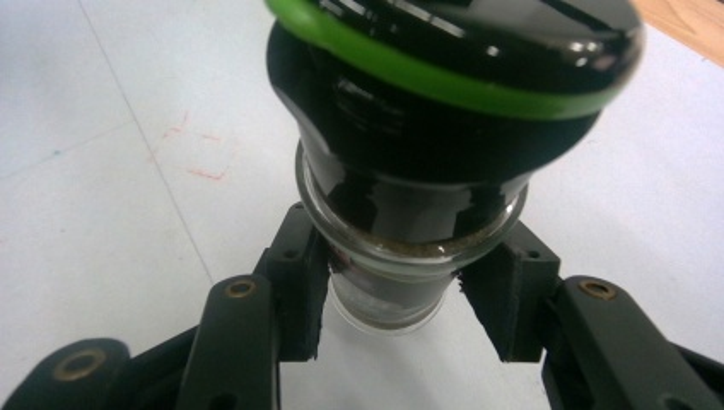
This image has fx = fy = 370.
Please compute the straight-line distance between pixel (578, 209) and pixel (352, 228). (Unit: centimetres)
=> 15.1 cm
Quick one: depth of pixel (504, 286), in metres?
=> 0.078 m
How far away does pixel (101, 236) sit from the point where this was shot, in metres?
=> 0.172 m
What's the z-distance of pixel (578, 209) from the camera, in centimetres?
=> 17.4 cm
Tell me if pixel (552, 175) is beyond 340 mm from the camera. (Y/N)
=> N
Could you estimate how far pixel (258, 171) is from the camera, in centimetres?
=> 18.7 cm
